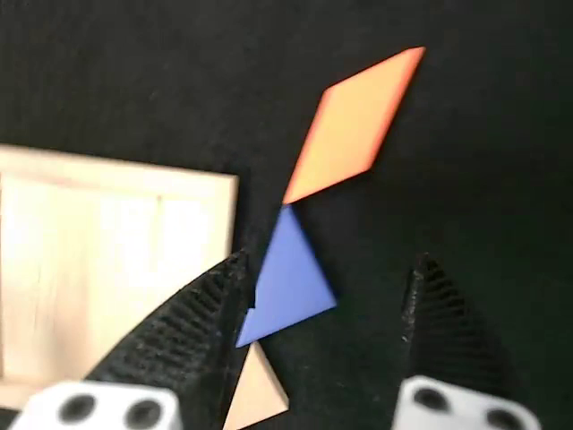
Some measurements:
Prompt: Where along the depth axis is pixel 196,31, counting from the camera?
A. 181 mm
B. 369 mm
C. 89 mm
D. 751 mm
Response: A. 181 mm

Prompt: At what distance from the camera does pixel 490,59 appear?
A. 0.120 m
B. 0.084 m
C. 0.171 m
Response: C. 0.171 m

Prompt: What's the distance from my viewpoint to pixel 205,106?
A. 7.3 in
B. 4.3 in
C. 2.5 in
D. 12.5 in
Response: A. 7.3 in

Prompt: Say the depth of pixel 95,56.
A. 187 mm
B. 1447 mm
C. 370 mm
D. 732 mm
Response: A. 187 mm

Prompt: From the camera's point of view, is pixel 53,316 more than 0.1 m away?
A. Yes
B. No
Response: A. Yes

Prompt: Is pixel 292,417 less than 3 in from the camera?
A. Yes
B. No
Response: B. No

